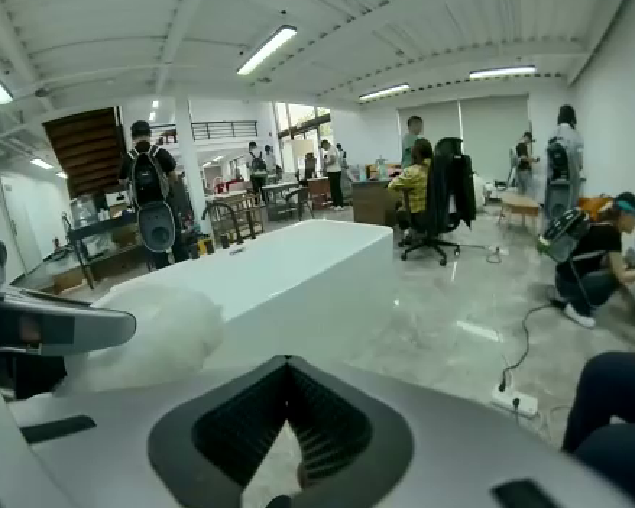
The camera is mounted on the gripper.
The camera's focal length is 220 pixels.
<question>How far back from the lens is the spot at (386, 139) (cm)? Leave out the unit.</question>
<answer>523.6</answer>
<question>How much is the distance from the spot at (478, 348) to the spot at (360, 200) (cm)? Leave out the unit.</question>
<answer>207.5</answer>
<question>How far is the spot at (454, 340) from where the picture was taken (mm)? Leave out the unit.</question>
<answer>1104</answer>
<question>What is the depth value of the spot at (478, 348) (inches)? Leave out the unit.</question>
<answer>40.2</answer>
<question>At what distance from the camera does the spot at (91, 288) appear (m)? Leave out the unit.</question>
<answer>2.067</answer>
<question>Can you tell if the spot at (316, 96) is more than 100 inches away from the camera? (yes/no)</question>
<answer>yes</answer>
